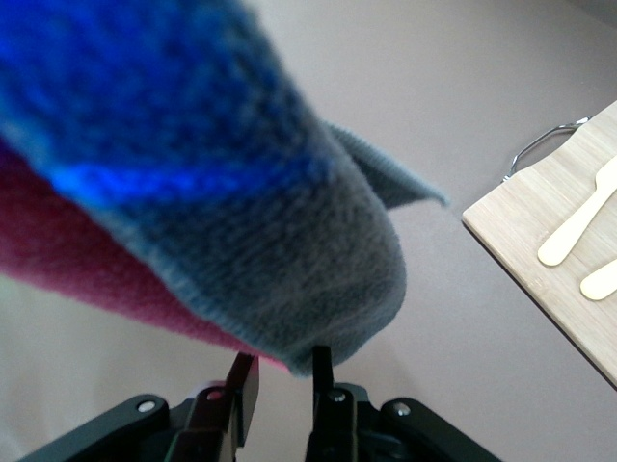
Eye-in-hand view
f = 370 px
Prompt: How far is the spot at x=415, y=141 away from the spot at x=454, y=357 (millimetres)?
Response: Somewhere around 259 millimetres.

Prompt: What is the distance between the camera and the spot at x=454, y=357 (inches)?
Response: Roughly 15.1 inches.

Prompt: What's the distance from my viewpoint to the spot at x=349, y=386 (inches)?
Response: 4.9 inches from the camera.

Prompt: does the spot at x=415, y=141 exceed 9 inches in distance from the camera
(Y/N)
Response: Y

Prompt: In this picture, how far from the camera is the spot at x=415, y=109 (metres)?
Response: About 0.482 metres from the camera.

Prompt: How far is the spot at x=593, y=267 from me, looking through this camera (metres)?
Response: About 0.358 metres.

